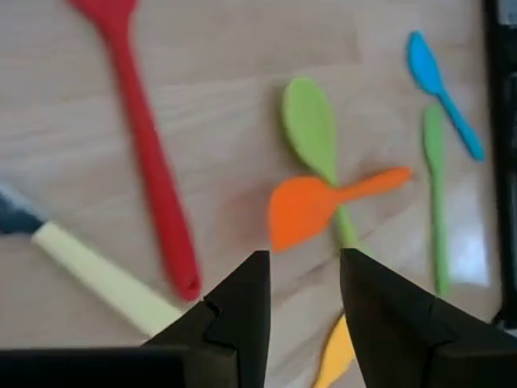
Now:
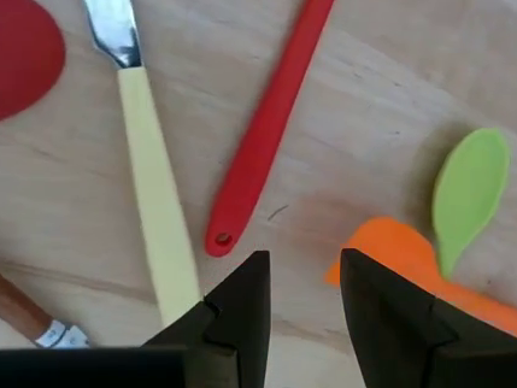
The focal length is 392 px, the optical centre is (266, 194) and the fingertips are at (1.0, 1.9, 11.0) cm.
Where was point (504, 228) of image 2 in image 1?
[345, 127]
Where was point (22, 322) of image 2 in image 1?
out of view
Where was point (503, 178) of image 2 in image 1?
[324, 101]
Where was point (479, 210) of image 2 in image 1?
[323, 131]
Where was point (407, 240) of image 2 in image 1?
[303, 186]
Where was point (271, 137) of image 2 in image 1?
[168, 194]
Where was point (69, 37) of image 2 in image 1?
out of view
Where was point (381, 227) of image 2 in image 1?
[279, 191]
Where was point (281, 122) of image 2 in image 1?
[165, 178]
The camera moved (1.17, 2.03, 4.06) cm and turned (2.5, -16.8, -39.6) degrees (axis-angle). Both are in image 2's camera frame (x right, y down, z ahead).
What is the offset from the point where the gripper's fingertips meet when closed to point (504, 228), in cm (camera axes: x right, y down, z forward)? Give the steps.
Match in image 1: (345, 127)
Lens distortion: small
Without the rotation = (345, 127) rotated by (-2.5, 16.8, 39.6) degrees = (489, 251)
Parallax in y = 251 - 228 = 23 px
Pixels from centre = 251 - 194 = 57 px
Depth = (focal length · move down - pixels from centre · move ahead) / parallax = (392 · 2.03 - 57 · 4.06) / 23 = (795.76 - 231.42) / 23 = 564.34 / 23 = 24.5 cm
Right of the camera ≈ 15.0 cm
Down from the camera ≈ 2.2 cm
Offset = (right, down, depth) - fingertips = (15.0, 2.2, 24.5) - (1.0, 1.9, 11.0) = (14.0, 0.3, 13.5) cm
Between the fingers? no
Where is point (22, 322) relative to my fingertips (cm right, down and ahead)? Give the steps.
Match in image 1: out of view, so can't triangulate
Depth by eye ≈ 15.7 cm
Right of the camera = (x - centre x) · depth / focal length = (22 - 266) · 15.7 / 392 = -9.8 cm
Down from the camera = (y - centre y) · depth / focal length = (322 - 194) · 15.7 / 392 = 5.1 cm
Offset = (right, down, depth) - fingertips = (-9.8, 5.1, 15.7) - (1.0, 1.9, 11.0) = (-10.8, 3.2, 4.7) cm
Between the fingers? no
